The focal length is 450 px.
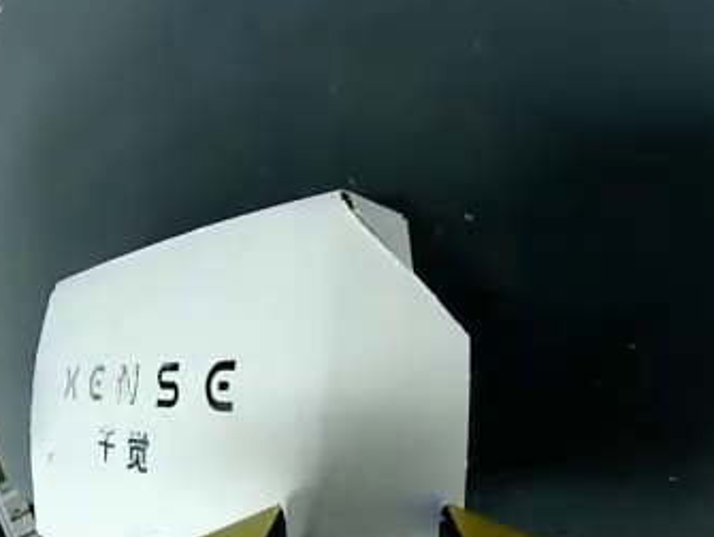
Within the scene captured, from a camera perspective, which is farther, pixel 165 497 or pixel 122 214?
pixel 122 214

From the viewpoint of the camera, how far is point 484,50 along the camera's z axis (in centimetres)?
14.2

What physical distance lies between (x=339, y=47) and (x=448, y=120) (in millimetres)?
58

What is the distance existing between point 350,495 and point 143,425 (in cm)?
9.0

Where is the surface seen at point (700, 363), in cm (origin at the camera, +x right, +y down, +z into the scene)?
(10.9, 2.4, 11.0)

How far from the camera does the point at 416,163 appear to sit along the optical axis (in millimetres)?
155

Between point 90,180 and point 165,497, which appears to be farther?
point 90,180

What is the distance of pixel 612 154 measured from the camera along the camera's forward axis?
123mm

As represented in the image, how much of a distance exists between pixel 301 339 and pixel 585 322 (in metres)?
0.088

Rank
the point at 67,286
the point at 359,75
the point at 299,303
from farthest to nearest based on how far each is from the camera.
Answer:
the point at 67,286, the point at 359,75, the point at 299,303

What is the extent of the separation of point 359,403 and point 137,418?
96 millimetres

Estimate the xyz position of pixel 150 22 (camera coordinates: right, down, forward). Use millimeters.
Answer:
(-127, -161, 230)

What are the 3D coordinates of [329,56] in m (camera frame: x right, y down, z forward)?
(-0.011, -0.088, 0.171)

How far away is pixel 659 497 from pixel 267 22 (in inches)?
9.89

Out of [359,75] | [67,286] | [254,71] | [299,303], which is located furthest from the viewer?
[67,286]

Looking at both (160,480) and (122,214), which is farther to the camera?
(122,214)

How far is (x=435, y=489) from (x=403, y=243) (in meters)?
0.082

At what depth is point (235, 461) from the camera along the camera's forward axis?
0.126 m

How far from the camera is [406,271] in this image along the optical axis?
0.122 meters

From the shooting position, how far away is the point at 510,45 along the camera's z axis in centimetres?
13.7

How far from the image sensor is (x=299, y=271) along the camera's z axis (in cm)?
13.4

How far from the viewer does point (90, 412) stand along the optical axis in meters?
0.171

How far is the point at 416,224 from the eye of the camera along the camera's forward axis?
156 millimetres
